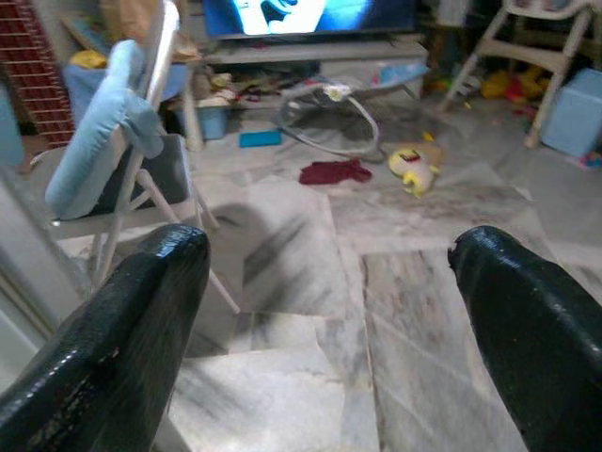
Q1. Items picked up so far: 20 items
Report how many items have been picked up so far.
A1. So far, 20 items have been picked up.

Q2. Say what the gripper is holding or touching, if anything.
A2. The gripper isn't holding anything; its black fingers are open and empty.

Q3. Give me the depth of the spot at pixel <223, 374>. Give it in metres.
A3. 0.933

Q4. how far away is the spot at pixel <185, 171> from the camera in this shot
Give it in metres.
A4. 0.925

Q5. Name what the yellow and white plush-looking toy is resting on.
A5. The toy is resting on the marble-patterned floor.

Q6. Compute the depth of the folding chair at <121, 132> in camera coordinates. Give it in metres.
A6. 0.643

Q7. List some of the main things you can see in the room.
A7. Chairs, screen, toys, dark red cloth, tiled floor

